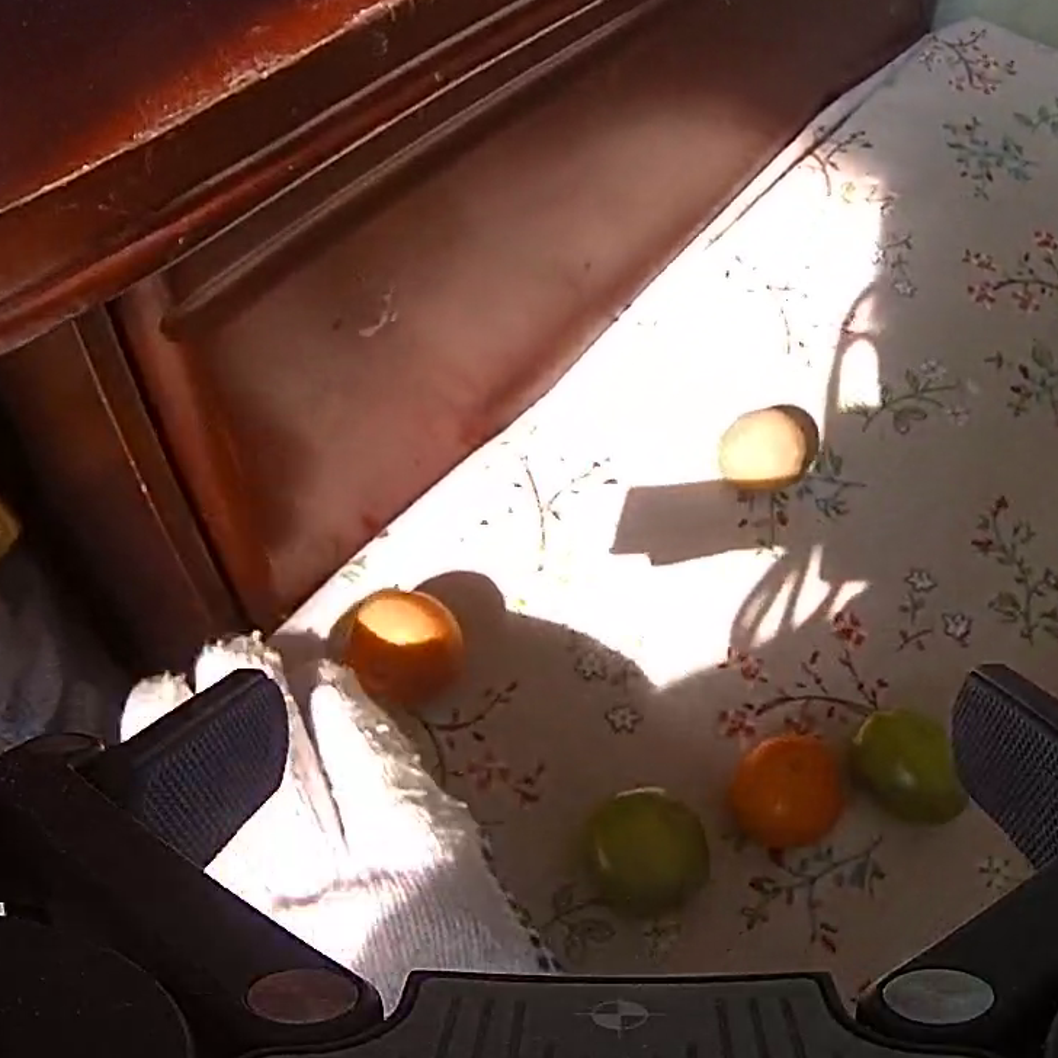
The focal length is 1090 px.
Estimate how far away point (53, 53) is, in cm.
18.6
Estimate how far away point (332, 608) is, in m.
0.311
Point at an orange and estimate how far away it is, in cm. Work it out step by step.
Position in the image: (785, 795)
Endpoints: (731, 808), (840, 776)
Size in pixels = sqrt((840 - 731)^2 + (808 - 776)^2) = 114 px
Actual size: about 2.9 cm
Depth = focal length * actual size / size in pixels = 1090 * 2.9 / 114 = 27.7 cm
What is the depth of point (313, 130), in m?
0.200
